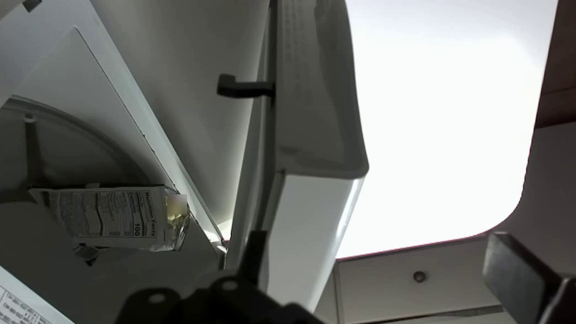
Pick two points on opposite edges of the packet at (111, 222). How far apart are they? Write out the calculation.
Physical span ≈ 14.8 cm
Opposite edges: (59, 225), (188, 220)
Apparent span = sqrt((188 - 59)^2 + (225 - 220)^2) = 129 px
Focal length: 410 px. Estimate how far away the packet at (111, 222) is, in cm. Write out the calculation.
Depth = focal length * physical span / apparent span = 410 * 14.8 / 129 = 47.0 cm
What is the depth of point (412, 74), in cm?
45.4
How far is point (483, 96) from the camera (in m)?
0.475
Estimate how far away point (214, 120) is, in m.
0.481
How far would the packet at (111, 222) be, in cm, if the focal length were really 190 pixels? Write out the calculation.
Depth = focal length * physical span / apparent span = 190 * 14.8 / 129 = 21.8 cm
